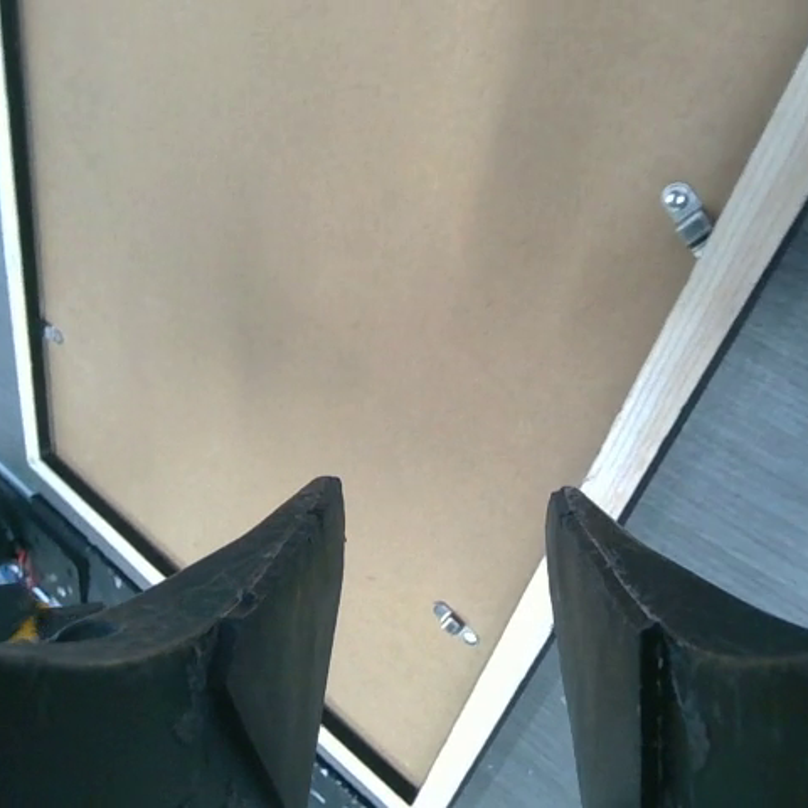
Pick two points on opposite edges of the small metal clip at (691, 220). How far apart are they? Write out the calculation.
Physical size ≈ 1.7 cm
Edge pixels: (671, 183), (703, 243)
Size in the image = sqrt((703 - 671)^2 + (243 - 183)^2) = 68 px
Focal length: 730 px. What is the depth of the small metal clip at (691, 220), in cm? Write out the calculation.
Depth = focal length * physical size / size in the image = 730 * 1.7 / 68 = 18.2 cm
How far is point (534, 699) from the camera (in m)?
0.299
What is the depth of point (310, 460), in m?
0.307
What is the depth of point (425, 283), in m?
0.236
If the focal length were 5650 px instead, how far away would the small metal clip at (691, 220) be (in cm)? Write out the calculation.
Depth = focal length * physical size / size in the image = 5650 * 1.7 / 68 = 141.2 cm
